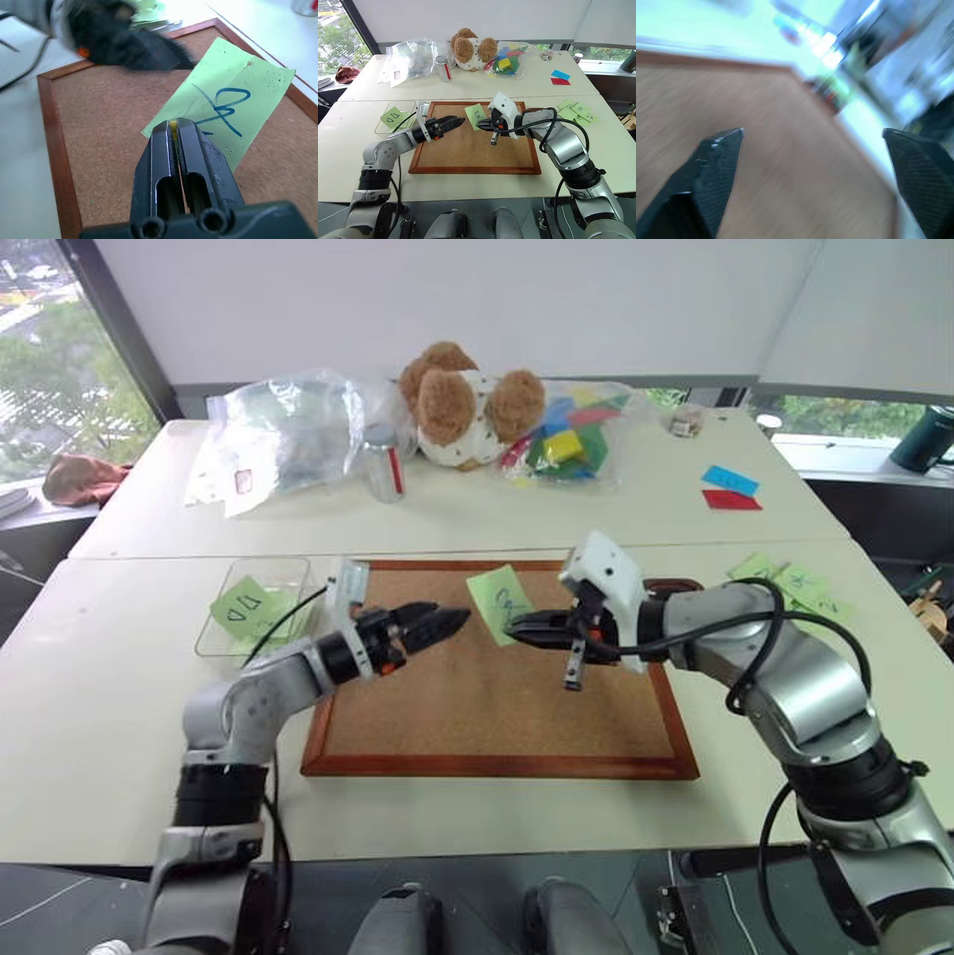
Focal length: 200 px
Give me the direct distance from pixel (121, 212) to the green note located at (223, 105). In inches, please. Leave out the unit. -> 5.1
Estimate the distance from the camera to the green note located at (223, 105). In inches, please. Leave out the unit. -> 4.5
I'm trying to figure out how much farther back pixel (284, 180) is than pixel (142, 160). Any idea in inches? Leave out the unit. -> 4.2
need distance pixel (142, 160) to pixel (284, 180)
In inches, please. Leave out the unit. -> 6.7
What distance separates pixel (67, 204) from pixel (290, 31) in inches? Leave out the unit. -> 16.7
